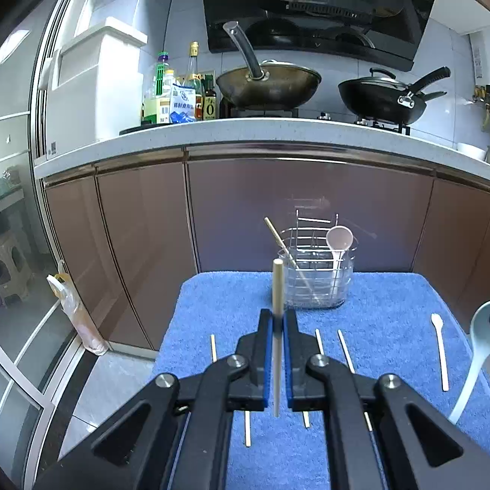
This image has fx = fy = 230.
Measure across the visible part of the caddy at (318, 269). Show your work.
Actual span ≈ 19.8 cm
Opposite edges: (307, 218), (328, 308)
Span in the image = √((328 − 307)² + (308 − 218)²) = 92 px
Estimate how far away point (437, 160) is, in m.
0.414
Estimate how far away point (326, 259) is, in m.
0.419
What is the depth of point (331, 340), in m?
0.377
